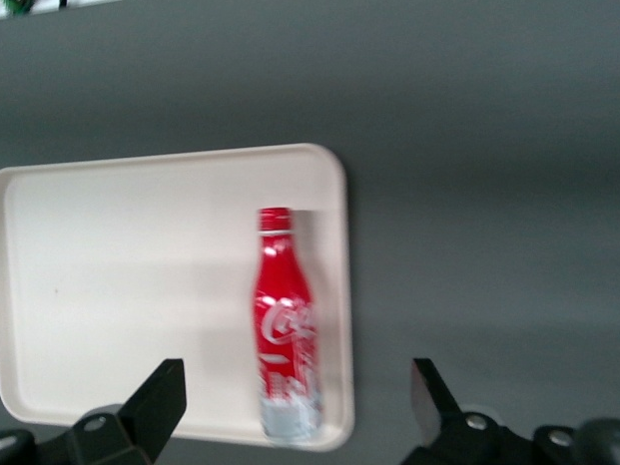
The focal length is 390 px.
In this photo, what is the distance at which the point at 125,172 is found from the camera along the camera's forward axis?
0.393 metres

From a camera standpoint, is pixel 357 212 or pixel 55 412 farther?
pixel 55 412

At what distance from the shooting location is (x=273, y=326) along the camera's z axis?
31.9 centimetres

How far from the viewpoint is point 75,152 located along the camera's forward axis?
1.328ft

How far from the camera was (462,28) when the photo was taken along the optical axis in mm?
323

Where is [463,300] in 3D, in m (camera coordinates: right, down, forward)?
(0.131, 0.059, 0.325)

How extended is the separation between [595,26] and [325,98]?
8.77 inches

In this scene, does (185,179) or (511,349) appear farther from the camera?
(185,179)

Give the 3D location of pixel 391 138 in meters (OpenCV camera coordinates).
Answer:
(0.072, -0.083, 0.337)

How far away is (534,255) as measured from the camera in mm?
312

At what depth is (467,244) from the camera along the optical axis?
0.323m

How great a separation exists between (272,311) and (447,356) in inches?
6.15

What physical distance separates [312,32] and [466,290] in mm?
269

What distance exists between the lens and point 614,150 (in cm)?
29.8

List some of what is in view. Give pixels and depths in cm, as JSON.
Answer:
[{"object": "bottle", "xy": [284, 313], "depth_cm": 31.9}, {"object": "tray", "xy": [124, 293], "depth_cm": 39.4}]

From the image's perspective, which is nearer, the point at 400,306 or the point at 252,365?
the point at 400,306

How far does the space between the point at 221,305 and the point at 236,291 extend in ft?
0.069

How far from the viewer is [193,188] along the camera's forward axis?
37.8cm
